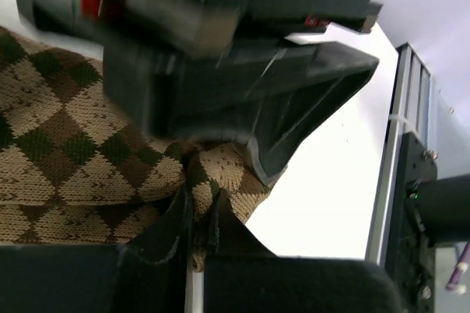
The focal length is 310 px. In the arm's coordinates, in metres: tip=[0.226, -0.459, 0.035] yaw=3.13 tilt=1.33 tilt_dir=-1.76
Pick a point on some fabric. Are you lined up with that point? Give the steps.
Fabric: pixel (66, 174)
Where the gripper would land if lowered vertically: (207, 194)
Error right in the image ≈ -0.062 m
Error up in the image ≈ 0.000 m
Image right, in the arm's axes = (cos(yaw), sin(yaw)) = (cos(3.13), sin(3.13)) = (-1.000, 0.012)
Image up, in the arm's axes = (-sin(yaw), cos(yaw)) = (-0.012, -1.000)
Move = error right * image right + error up * image up = -0.062 * (-1.000, 0.012) + 0.000 * (-0.012, -1.000) = (0.062, -0.001) m
Goal = tip + move = (0.226, -0.459) + (0.062, -0.001) = (0.288, -0.460) m
Distance to move = sqrt(0.062^2 + (-0.001)^2) = 0.062 m
Lined up (within 0.02 m)? 0.062 >= 0.02, so no
